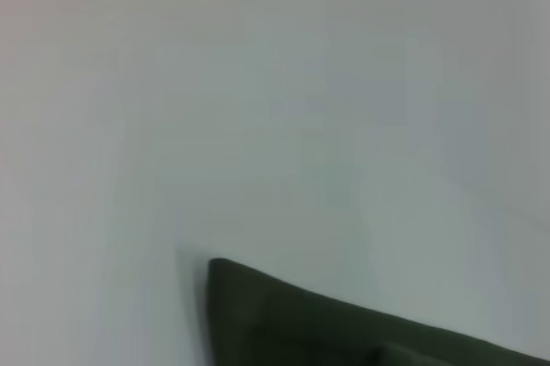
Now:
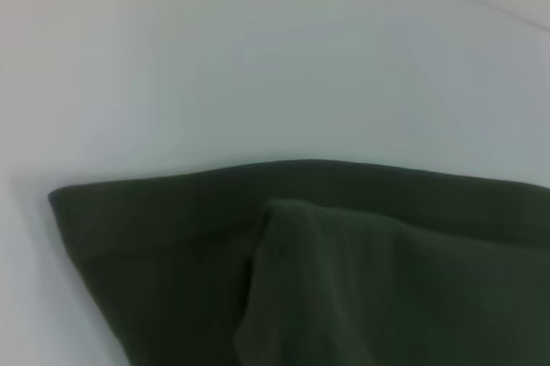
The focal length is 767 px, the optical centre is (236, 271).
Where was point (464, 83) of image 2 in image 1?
[508, 277]
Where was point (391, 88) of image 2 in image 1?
[452, 272]
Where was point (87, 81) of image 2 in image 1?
[233, 233]
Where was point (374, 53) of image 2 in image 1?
[439, 242]
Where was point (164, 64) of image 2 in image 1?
[287, 228]
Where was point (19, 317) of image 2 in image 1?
out of view
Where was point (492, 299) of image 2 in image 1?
out of view
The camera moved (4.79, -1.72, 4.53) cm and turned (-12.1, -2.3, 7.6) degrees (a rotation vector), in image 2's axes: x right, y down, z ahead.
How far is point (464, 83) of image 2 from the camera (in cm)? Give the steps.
In image 1: (508, 277)
Lens distortion: small
Without the rotation = (508, 277) rotated by (12.1, 2.3, -7.6) degrees = (538, 72)
Shift in x = 538 - 464 = 74 px
Pixels from centre = 538 - 236 = 302 px
Depth = (focal length · move right - pixels from centre · move ahead) / shift = (767 · 4.79 - 302 · 4.53) / 74 = (3673.93 - 1368.06) / 74 = 2305.87 / 74 = 31.2 cm
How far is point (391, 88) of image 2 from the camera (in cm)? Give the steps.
In image 1: (452, 272)
Lens distortion: small
Without the rotation = (452, 272) rotated by (12.1, 2.3, -7.6) degrees = (479, 75)
Shift in x = 479 - 391 = 88 px
Pixels from centre = 479 - 236 = 243 px
Depth = (focal length · move right - pixels from centre · move ahead) / shift = (767 · 4.79 - 243 · 4.53) / 88 = (3673.93 - 1100.79) / 88 = 2573.14 / 88 = 29.2 cm
